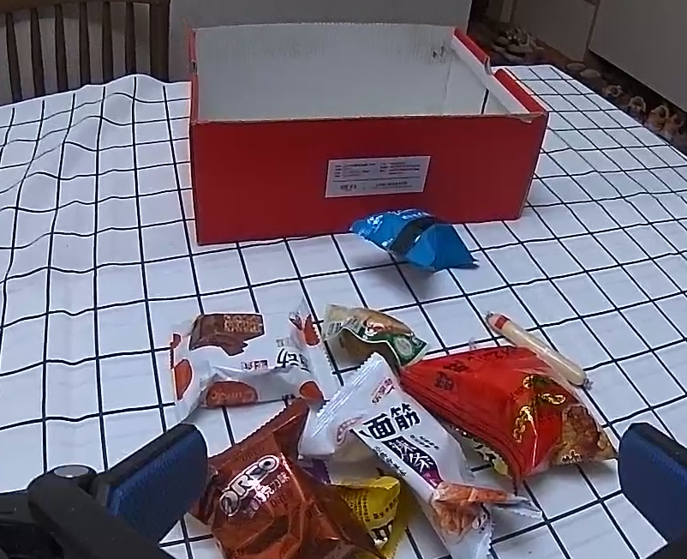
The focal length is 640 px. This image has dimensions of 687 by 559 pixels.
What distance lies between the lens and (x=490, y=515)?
288mm

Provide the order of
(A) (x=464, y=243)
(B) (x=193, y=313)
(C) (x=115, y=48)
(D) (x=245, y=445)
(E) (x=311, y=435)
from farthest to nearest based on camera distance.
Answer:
(C) (x=115, y=48), (A) (x=464, y=243), (B) (x=193, y=313), (E) (x=311, y=435), (D) (x=245, y=445)

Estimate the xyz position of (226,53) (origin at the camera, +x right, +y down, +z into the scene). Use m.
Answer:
(-0.116, -0.215, 0.583)

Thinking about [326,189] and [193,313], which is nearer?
[193,313]

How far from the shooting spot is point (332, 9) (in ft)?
4.44

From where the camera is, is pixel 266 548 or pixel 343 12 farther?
pixel 343 12

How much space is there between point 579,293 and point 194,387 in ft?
0.96

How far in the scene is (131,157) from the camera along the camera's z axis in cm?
57.8

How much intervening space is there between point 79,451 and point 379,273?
248 millimetres

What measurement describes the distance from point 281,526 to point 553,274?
0.31 meters

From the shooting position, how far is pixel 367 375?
352 millimetres

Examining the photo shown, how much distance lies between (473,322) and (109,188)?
333 millimetres

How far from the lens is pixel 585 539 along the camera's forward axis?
0.31 metres

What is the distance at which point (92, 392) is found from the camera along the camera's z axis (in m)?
0.37

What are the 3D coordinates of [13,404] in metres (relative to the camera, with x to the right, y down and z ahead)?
(-0.205, 0.076, 0.354)

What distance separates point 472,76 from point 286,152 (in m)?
0.24

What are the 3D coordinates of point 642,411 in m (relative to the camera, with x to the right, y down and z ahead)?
(0.194, 0.087, 0.380)

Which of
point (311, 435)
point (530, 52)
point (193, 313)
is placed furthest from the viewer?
point (530, 52)

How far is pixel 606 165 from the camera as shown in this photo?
0.63 meters

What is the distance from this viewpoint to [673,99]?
7.295 ft

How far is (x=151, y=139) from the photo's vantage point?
1.987ft

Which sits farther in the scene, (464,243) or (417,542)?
(464,243)

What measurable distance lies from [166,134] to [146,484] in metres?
0.55
